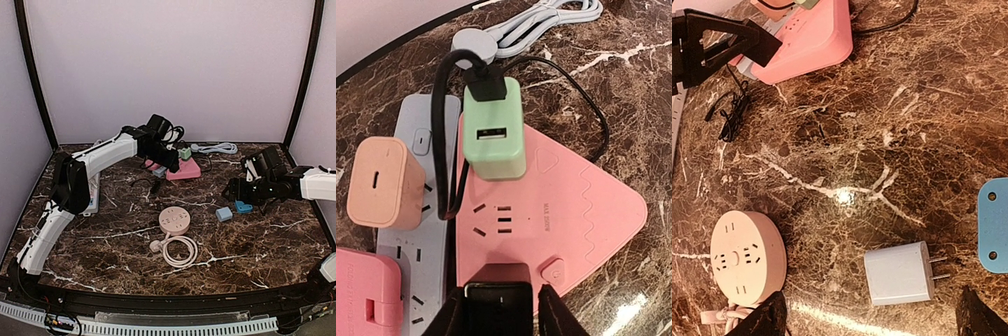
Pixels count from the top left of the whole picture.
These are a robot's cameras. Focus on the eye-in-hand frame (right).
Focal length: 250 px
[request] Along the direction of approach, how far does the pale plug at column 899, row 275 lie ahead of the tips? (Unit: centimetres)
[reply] 5.5 centimeters
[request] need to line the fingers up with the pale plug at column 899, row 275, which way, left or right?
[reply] Right
